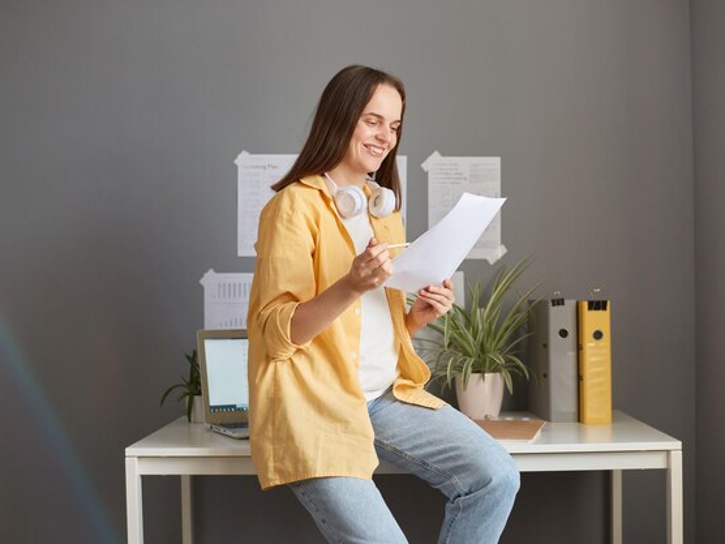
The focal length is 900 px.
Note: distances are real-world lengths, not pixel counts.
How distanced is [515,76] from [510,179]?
31cm

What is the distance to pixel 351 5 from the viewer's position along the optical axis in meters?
2.66

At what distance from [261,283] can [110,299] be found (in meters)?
1.02

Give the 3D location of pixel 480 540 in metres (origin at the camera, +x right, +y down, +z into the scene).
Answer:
(0.23, 0.53, 1.78)

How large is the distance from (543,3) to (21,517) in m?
2.15

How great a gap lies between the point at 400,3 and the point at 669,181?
95 centimetres

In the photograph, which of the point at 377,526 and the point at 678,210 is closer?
the point at 377,526

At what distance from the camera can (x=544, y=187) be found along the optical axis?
105 inches

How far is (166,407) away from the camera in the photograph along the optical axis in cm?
264

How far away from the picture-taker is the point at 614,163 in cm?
266

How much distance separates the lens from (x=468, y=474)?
1793mm

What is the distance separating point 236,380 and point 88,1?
1.21 meters

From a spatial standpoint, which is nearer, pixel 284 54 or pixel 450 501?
pixel 450 501

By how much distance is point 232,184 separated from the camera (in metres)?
2.64

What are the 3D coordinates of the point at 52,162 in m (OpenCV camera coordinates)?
(-0.90, -0.32, 2.65)

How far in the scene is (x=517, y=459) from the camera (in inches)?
80.6

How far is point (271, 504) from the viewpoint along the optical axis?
8.67 ft

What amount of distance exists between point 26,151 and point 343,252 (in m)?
1.27

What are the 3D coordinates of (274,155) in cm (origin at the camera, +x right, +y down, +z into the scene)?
(-26, -34, 263)

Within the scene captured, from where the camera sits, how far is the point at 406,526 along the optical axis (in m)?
2.64

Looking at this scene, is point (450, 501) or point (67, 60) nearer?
point (450, 501)
